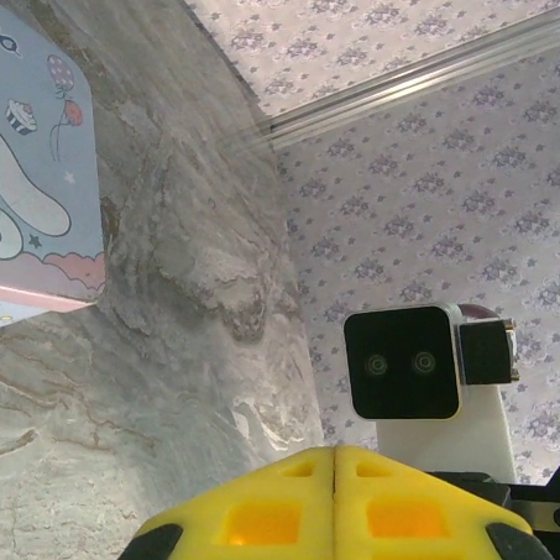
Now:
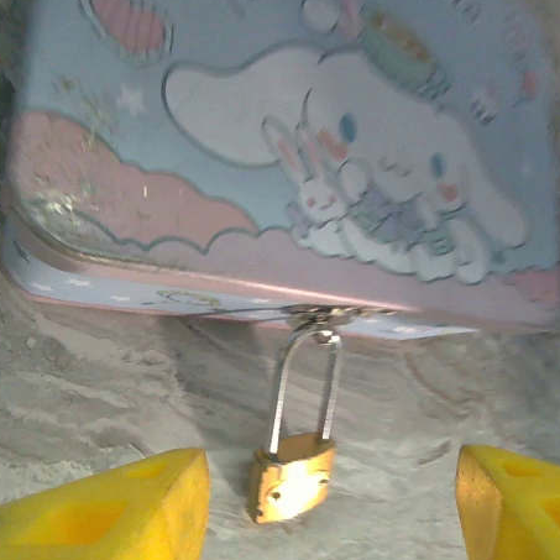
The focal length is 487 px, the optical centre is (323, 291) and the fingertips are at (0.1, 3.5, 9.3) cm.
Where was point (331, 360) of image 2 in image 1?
out of view
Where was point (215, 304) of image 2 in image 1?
out of view
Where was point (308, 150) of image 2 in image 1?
out of view
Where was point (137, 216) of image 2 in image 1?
out of view
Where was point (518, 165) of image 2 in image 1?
[60, 172]
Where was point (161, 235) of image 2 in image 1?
out of view
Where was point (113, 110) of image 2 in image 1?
out of view
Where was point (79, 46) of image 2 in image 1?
out of view
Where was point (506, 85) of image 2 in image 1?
[47, 109]
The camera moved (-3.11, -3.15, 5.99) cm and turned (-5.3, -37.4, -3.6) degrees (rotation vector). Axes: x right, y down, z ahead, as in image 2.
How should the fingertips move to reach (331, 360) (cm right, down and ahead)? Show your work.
Match in image 1: out of view, so can't triangulate
Depth ≈ 16.8 cm
Right of the camera = (x - centre x) * depth / focal length = (331 - 323) * 16.8 / 487 = 0.3 cm
Down from the camera = (y - centre y) * depth / focal length = (360 - 291) * 16.8 / 487 = 2.4 cm
Offset = (right, down, depth) - fingertips = (0.3, 2.4, 16.8) - (0.1, 3.5, 9.3) = (0.2, -1.1, 7.5) cm
Between the fingers? no
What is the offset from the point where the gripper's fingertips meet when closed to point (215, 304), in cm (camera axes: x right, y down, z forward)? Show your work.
Match in image 1: out of view, so can't triangulate
Depth ≈ 14.2 cm
Right of the camera = (x - centre x) * depth / focal length = (215 - 323) * 14.2 / 487 = -3.1 cm
Down from the camera = (y - centre y) * depth / focal length = (304 - 291) * 14.2 / 487 = 0.4 cm
Offset = (right, down, depth) - fingertips = (-3.1, 0.4, 14.2) - (0.1, 3.5, 9.3) = (-3.2, -3.1, 4.9) cm
Between the fingers? no
